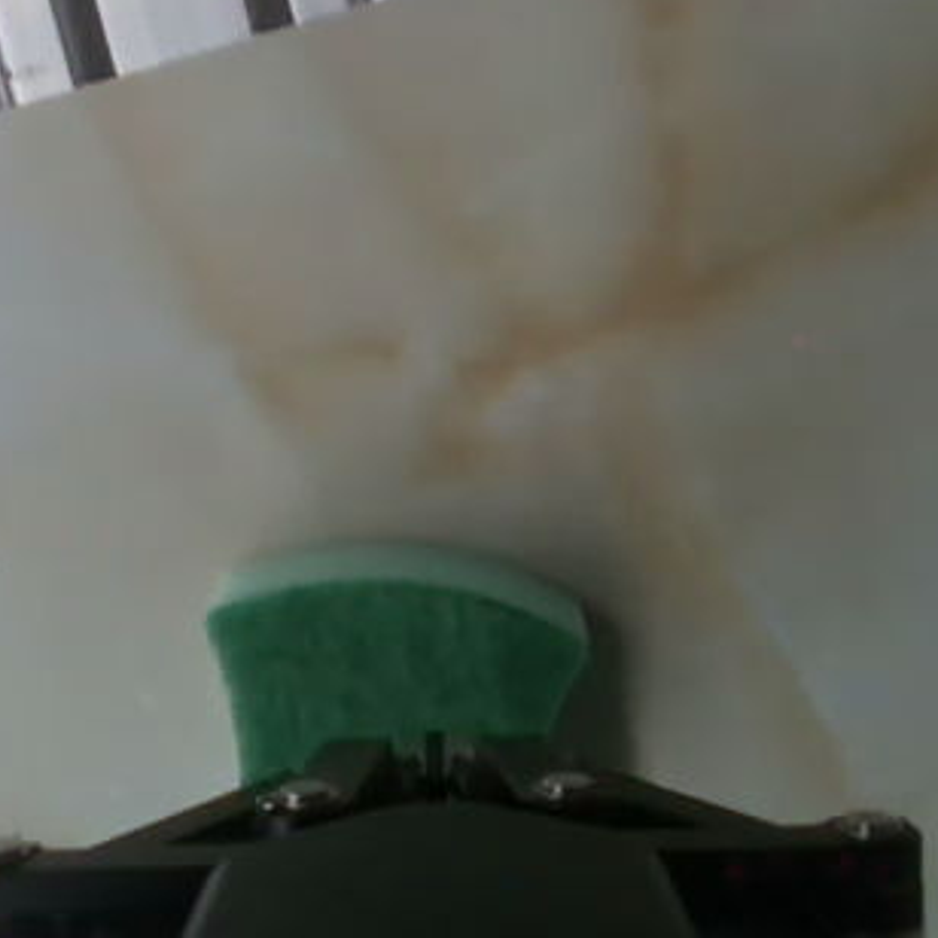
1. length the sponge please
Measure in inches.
The longest side of the sponge is approximately 2.9 inches.
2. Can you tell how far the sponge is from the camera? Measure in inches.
The distance from the camera to the sponge is 11.1 inches.
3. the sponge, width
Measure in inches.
The span of the sponge from edge to edge is 1.6 inches.
